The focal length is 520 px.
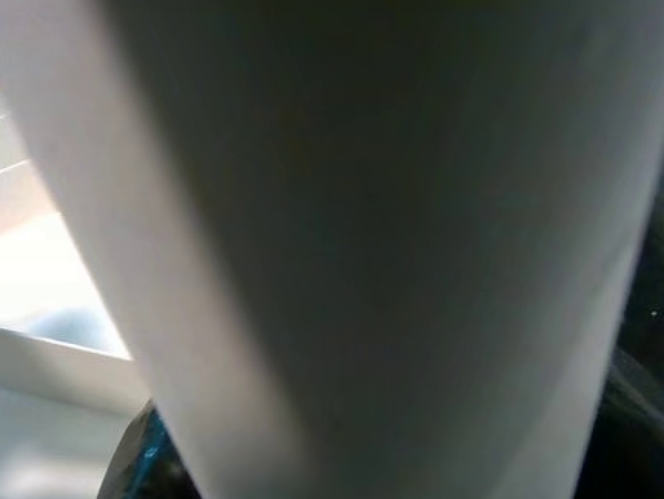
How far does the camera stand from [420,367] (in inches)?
2.07

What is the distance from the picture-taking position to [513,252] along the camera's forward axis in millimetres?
50

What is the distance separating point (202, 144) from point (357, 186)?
0.014 meters

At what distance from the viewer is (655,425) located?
63 millimetres

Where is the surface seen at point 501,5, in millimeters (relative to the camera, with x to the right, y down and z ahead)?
(13, -19, 41)

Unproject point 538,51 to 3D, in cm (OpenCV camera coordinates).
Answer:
(1.7, -1.7, 4.4)

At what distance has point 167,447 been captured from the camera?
0.212 ft

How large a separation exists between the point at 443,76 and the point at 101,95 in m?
0.030

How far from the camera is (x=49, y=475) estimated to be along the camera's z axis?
177 mm

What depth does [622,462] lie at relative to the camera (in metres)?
0.062

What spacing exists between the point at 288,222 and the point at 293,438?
26mm

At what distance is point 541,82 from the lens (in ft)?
0.149

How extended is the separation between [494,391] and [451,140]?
2.8 centimetres

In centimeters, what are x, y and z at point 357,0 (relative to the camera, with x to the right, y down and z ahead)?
(0.2, -1.8, 3.8)

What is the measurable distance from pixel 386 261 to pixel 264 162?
0.045 feet

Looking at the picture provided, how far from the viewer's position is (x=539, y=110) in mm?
46

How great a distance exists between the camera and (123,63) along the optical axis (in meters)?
0.043
